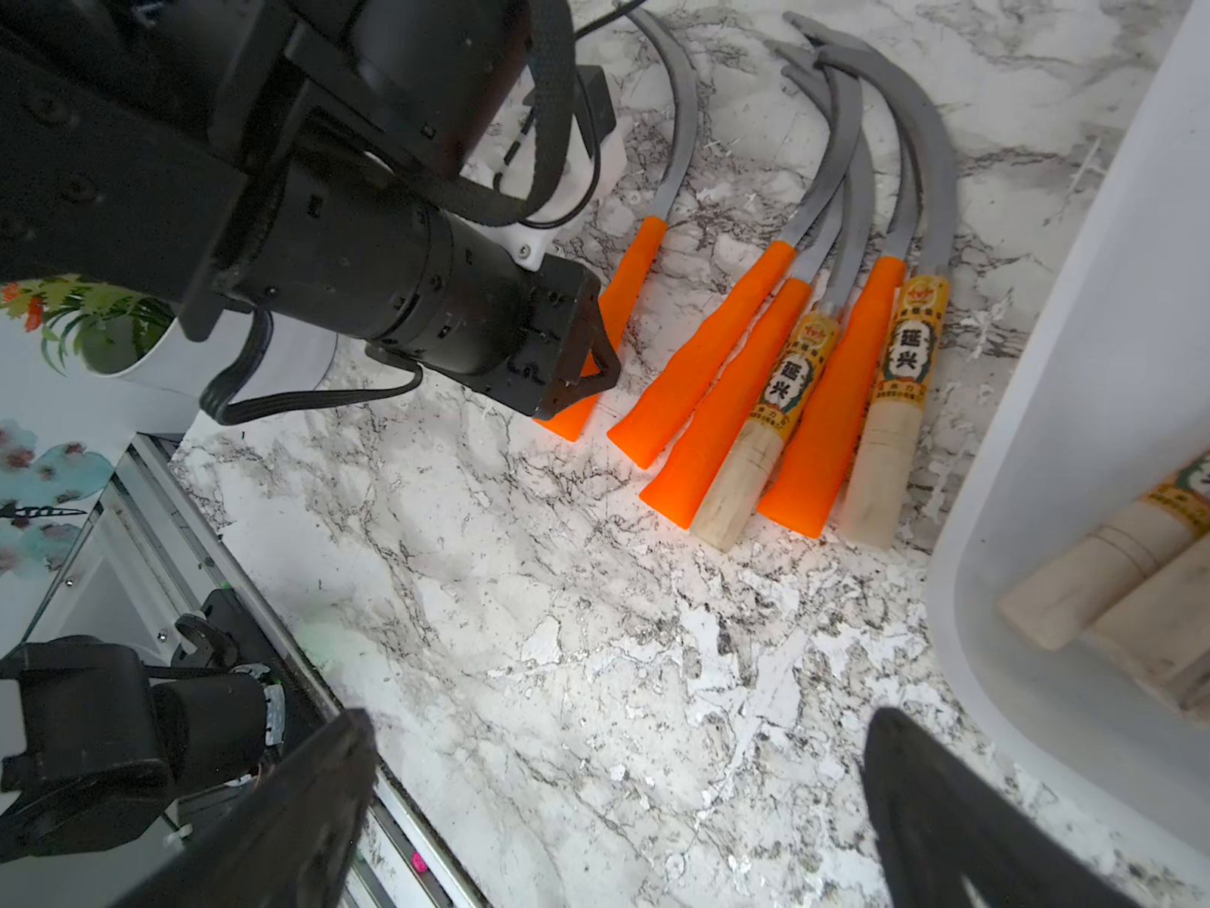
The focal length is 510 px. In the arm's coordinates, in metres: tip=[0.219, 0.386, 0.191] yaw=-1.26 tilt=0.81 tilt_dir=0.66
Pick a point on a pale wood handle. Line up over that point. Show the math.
Pale wood handle: at (1154, 641)
Where the gripper would land: (729, 658)
Offset right in the picture ~ 0.153 m
Offset up in the picture ~ 0.013 m
Picture right, in the arm's axes = (cos(yaw), sin(yaw)) = (cos(-1.26), sin(-1.26)) = (0.306, -0.952)
Picture up, in the arm's axes = (-sin(yaw), cos(yaw)) = (0.952, 0.306)
Move = offset right * picture right + offset up * picture up = 0.153 * (0.306, -0.952) + 0.013 * (0.952, 0.306) = (0.059, -0.142) m
Goal = tip + move = (0.219, 0.386) + (0.059, -0.142) = (0.278, 0.244) m
Length of the move = sqrt(0.059**2 + (-0.142)**2) = 0.154 m
Lined up before the move (within 0.02 m)? 0.154 >= 0.02, so no
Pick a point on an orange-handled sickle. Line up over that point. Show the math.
Orange-handled sickle: at (619, 297)
Where the gripper would land: (729, 658)
Offset right in the picture ~ -0.052 m
Offset up in the picture ~ 0.194 m
Picture right, in the arm's axes = (cos(yaw), sin(yaw)) = (cos(-1.26), sin(-1.26)) = (0.306, -0.952)
Picture up, in the arm's axes = (-sin(yaw), cos(yaw)) = (0.952, 0.306)
Move = offset right * picture right + offset up * picture up = -0.052 * (0.306, -0.952) + 0.194 * (0.952, 0.306) = (0.169, 0.109) m
Goal = tip + move = (0.219, 0.386) + (0.169, 0.109) = (0.388, 0.495) m
Length of the move = sqrt(0.169**2 + 0.109**2) = 0.201 m
Lined up before the move (within 0.02 m)? 0.201 >= 0.02, so no
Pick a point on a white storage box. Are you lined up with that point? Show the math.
White storage box: at (1184, 319)
Where the gripper would land: (729, 658)
Offset right in the picture ~ 0.206 m
Offset up in the picture ~ 0.138 m
Picture right, in the arm's axes = (cos(yaw), sin(yaw)) = (cos(-1.26), sin(-1.26)) = (0.306, -0.952)
Picture up, in the arm's axes = (-sin(yaw), cos(yaw)) = (0.952, 0.306)
Move = offset right * picture right + offset up * picture up = 0.206 * (0.306, -0.952) + 0.138 * (0.952, 0.306) = (0.194, -0.154) m
Goal = tip + move = (0.219, 0.386) + (0.194, -0.154) = (0.413, 0.232) m
Length of the move = sqrt(0.194**2 + (-0.154)**2) = 0.248 m
Lined up (within 0.02 m)? 0.248 >= 0.02, so no
